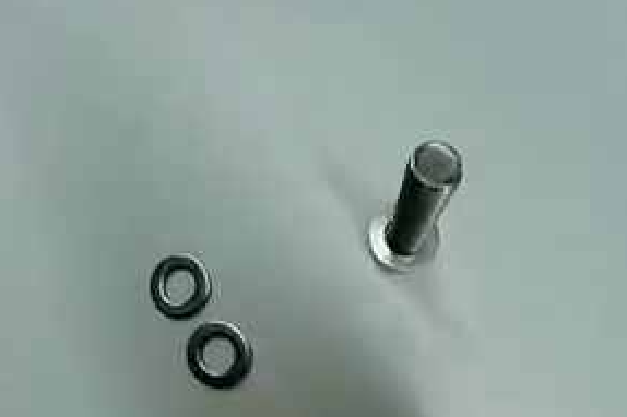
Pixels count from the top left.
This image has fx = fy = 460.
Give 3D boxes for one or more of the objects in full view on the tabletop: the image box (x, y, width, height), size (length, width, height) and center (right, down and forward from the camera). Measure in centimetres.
silver metal bolt: [369, 142, 94, 129], [1.8, 1.2, 5.8], [2.2, 0.3, 10.4] cm

